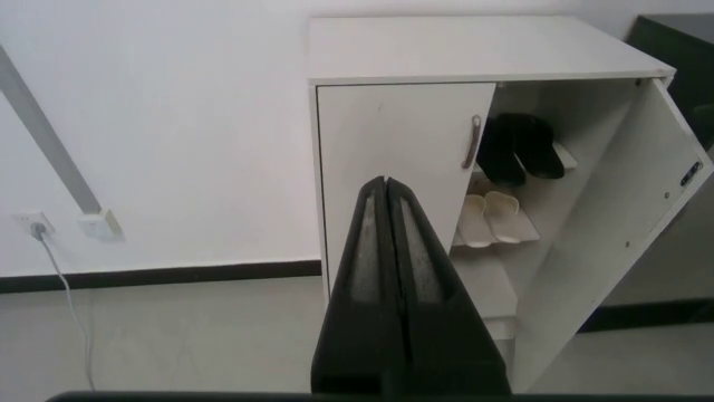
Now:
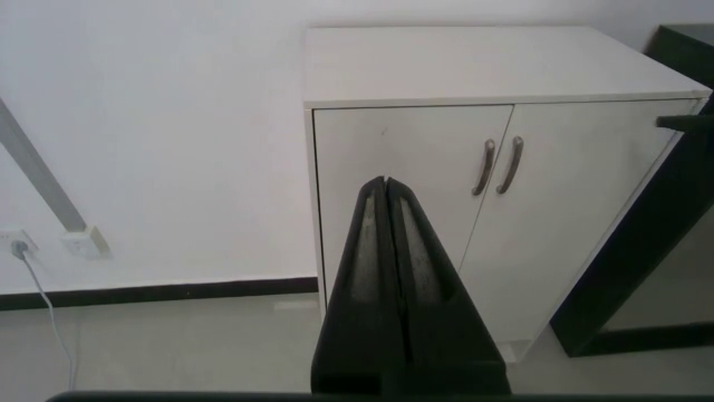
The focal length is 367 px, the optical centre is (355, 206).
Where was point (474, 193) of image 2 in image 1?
[463, 167]
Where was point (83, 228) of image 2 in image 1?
[98, 210]
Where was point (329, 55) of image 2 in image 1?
[330, 41]
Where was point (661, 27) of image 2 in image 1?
[639, 17]
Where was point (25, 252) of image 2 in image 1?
[43, 234]
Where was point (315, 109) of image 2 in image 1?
[318, 86]
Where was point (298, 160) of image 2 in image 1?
[301, 144]
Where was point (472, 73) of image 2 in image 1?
[460, 55]
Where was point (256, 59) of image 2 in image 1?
[262, 48]
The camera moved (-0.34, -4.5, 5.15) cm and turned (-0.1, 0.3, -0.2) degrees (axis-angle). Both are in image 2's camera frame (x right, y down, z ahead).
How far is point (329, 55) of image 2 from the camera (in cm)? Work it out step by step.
Same point in image 1: (330, 41)
Lens distortion: small
With the camera's turn undone = (330, 41) rotated by (0.1, -0.3, 0.2) degrees = (329, 40)
Parallax in y = 40 - 55 = -15 px
Pixels from centre = 40 - 206 = -166 px
Depth = (focal length · move down - pixels from centre · move ahead) / parallax = (367 · (-4.5) - (-166) · 5.15) / (-15) = (-1651.5 - (-854.9)) / (-15) = -796.6 / (-15) = 53.1 cm
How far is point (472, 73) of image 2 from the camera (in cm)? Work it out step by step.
Same point in image 1: (460, 55)
Lens distortion: small
With the camera's turn undone = (460, 55) rotated by (0.1, -0.3, 0.2) degrees = (459, 55)
Parallax in y = 55 - 73 = -18 px
Pixels from centre = 55 - 206 = -151 px
Depth = (focal length · move down - pixels from centre · move ahead) / parallax = (367 · (-4.5) - (-151) · 5.15) / (-18) = (-1651.5 - (-777.65)) / (-18) = -873.85 / (-18) = 48.5 cm
